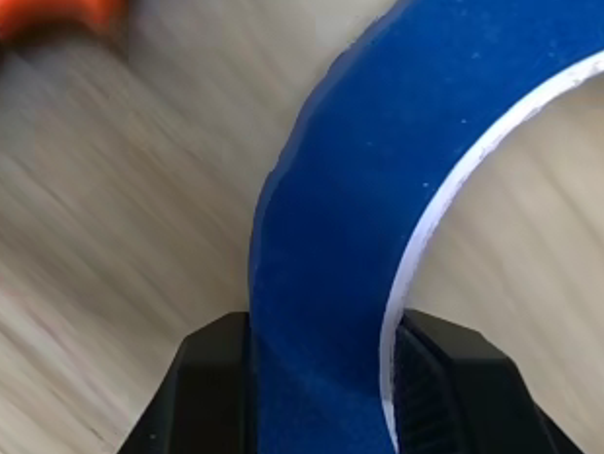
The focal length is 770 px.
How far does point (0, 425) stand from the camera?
10.9 cm

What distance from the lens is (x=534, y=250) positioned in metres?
0.121

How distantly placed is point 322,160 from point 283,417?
34 millimetres

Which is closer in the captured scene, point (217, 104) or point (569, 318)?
point (217, 104)

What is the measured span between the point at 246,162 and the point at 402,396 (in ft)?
0.125

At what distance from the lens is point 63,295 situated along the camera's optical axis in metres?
0.106

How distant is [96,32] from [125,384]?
5.1 centimetres

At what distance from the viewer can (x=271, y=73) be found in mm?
104

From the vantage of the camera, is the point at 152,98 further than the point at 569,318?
No

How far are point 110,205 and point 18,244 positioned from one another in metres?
0.014

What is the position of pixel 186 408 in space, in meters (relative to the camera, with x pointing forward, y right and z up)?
(0.071, -0.011, -0.017)

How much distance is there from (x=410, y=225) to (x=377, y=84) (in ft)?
0.061

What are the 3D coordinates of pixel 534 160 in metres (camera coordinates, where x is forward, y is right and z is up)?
(0.117, 0.034, 0.010)

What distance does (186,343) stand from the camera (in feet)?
0.270

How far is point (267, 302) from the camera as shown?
9.9 cm

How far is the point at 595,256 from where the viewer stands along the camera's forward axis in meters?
0.124

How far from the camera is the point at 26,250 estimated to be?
0.340 ft

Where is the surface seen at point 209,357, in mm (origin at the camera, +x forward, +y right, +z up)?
(79, -10, -14)

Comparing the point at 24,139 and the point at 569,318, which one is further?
the point at 569,318

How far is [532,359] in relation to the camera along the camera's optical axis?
0.125 meters

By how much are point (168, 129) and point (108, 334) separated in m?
0.031
